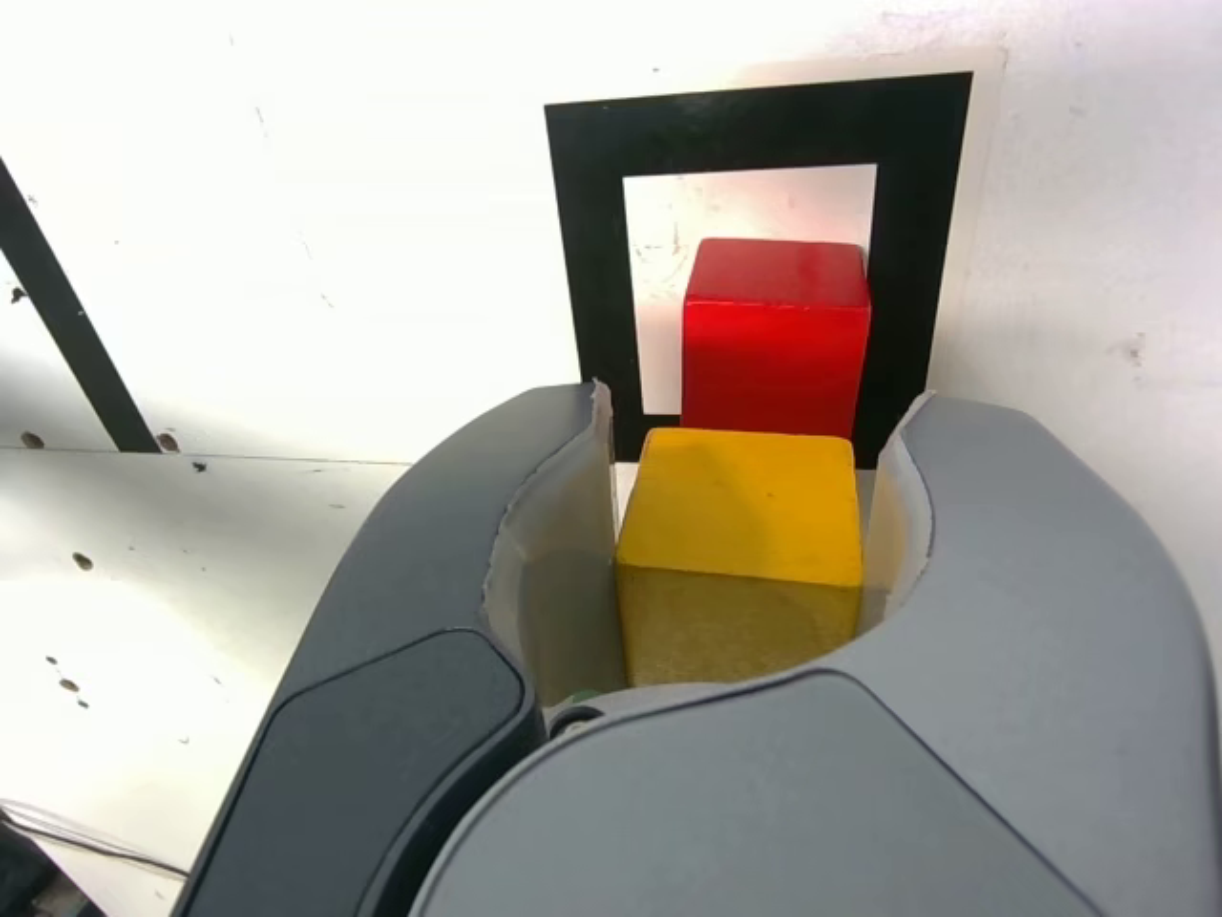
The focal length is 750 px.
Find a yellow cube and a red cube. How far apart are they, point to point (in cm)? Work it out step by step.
Yellow cube: pixel (787, 583), depth ≈ 11.4 cm
Red cube: pixel (774, 310), depth ≈ 16.0 cm
Offset across the image ≈ 5.2 cm
Depth offset = 16.0 − 11.4 = 4.6 cm
Total distance = √(offset across the image² + depth offset²) = √(5.2² + 4.6²) = 6.9 cm
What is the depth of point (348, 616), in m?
0.080
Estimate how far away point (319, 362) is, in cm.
24.1
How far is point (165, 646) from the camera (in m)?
0.359
